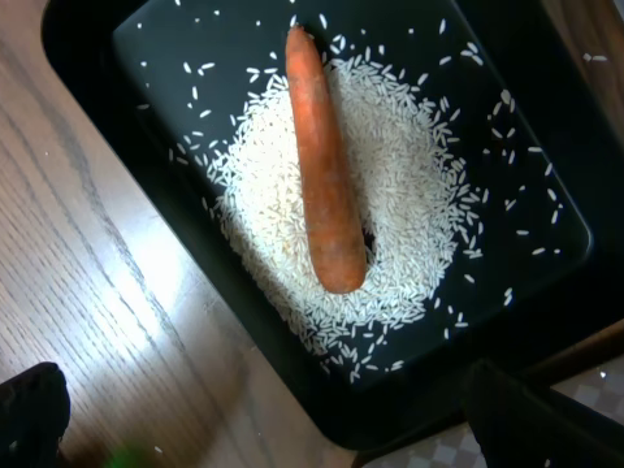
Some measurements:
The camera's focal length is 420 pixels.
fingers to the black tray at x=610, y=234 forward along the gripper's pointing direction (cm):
12.2
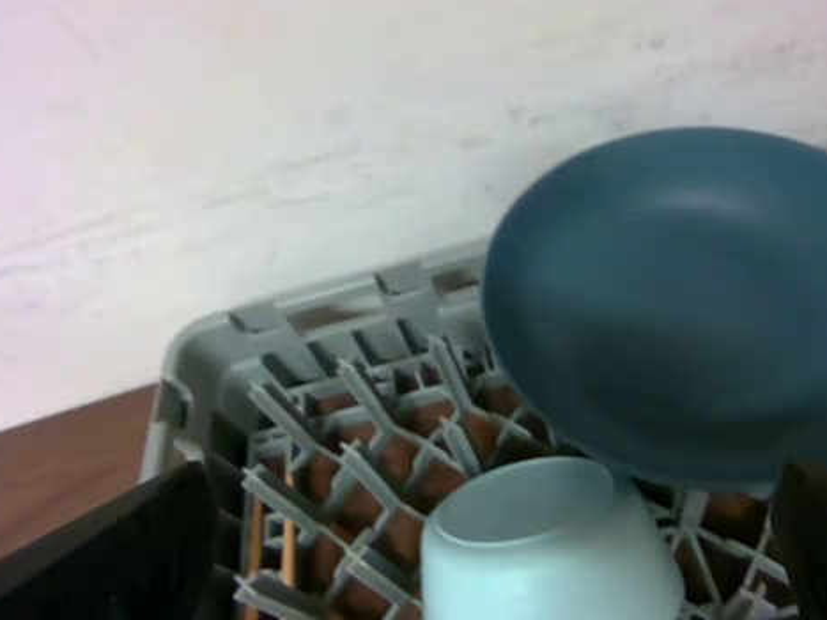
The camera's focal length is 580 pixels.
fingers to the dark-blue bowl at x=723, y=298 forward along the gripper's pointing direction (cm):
20.2
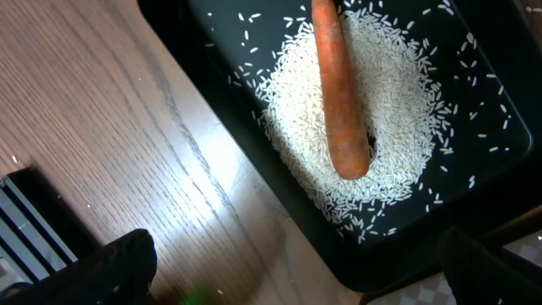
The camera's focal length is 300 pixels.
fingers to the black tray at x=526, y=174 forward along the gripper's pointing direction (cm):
11.7
